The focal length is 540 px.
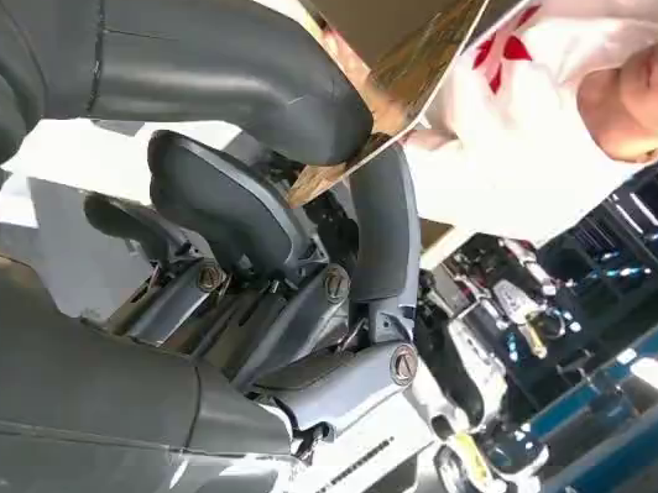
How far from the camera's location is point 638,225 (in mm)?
5440

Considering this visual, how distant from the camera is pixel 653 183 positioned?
5417 mm

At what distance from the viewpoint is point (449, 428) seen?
71.08 inches

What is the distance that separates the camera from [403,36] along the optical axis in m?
0.305

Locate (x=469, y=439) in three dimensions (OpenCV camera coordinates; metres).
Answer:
(0.498, 0.684, 1.851)

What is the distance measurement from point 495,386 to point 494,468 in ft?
0.967

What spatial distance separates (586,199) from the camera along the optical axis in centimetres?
79.8

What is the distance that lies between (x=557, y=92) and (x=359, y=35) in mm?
528

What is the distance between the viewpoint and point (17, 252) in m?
1.640

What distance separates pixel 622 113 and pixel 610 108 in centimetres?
1.9

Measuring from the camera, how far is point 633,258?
17.824 ft

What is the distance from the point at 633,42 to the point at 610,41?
3.0 cm

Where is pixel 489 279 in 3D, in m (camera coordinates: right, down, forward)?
(1.301, 0.271, 4.253)

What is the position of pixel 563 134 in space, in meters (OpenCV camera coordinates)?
(0.336, -0.162, 0.745)

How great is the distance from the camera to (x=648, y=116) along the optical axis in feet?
2.122

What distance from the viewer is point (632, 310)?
5.368 meters
